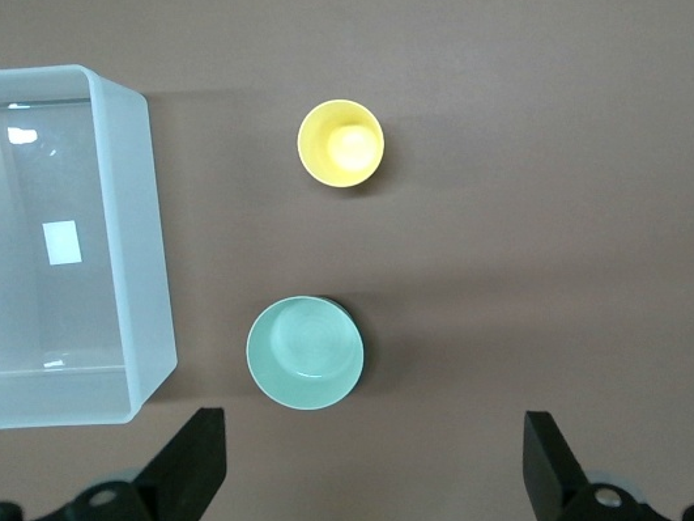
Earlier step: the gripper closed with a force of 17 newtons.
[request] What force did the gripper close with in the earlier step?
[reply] 17 newtons
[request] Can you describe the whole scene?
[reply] A yellow cup and a teal bowl, both empty, sit on a plain brownish-grey surface. Part of a translucent plastic bin is on the left, and two dark gripper fingers reach in from the bottom.
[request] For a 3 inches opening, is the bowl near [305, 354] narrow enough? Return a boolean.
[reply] False
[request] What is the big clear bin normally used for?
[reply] Storing or carrying things
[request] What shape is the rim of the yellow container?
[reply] Its rim is round.
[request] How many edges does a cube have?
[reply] Twelve
